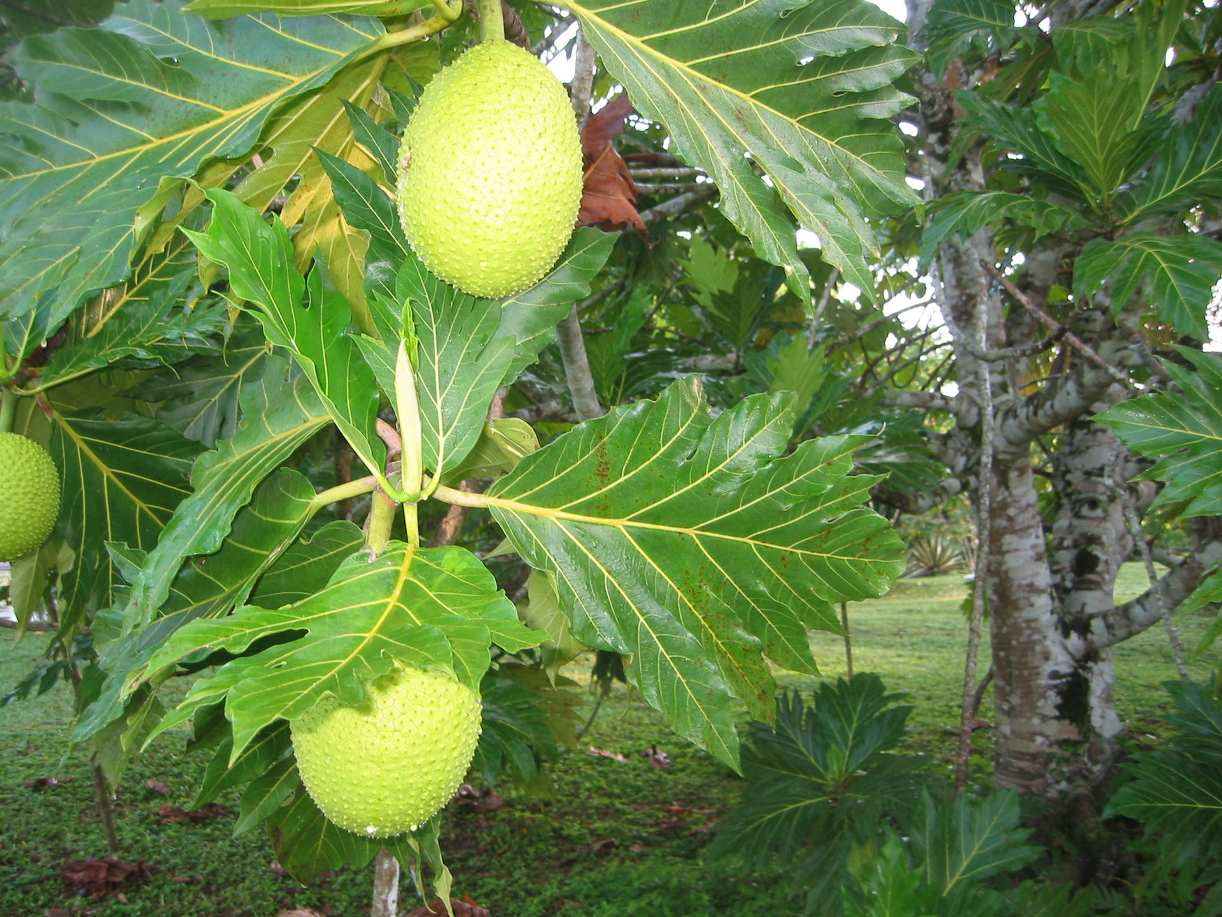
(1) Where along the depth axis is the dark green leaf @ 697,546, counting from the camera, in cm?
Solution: 82.0
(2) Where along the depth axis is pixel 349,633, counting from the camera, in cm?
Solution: 65.5
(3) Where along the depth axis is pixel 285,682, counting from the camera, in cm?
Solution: 62.5
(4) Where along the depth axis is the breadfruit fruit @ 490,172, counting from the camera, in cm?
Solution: 71.4
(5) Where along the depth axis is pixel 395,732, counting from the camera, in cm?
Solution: 70.0
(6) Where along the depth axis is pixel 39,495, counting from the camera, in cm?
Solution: 104.6
